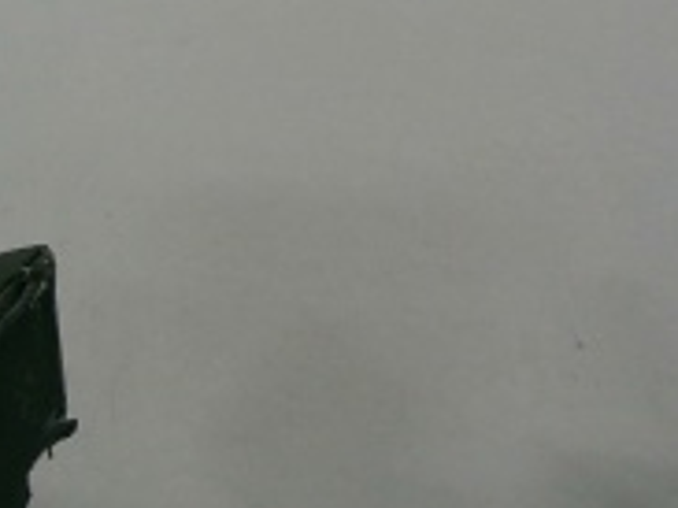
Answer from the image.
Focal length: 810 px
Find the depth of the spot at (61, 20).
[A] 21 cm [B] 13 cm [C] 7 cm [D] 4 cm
[A] 21 cm
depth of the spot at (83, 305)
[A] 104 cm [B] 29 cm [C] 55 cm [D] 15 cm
[D] 15 cm
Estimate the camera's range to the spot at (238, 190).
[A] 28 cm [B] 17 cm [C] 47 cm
[B] 17 cm
